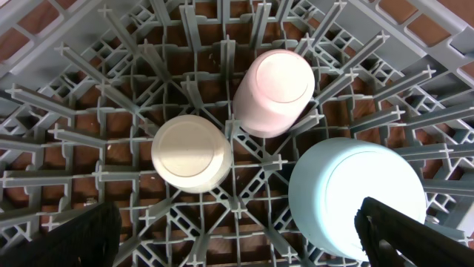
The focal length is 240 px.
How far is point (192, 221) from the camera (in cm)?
27.3
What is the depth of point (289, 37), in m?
0.322
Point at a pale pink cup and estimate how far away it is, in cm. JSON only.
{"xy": [273, 93], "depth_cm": 20.1}
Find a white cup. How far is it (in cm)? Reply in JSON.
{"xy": [188, 154], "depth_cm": 18.8}
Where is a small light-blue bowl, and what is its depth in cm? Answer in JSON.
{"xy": [355, 196], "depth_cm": 19.6}
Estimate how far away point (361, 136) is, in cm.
30.5
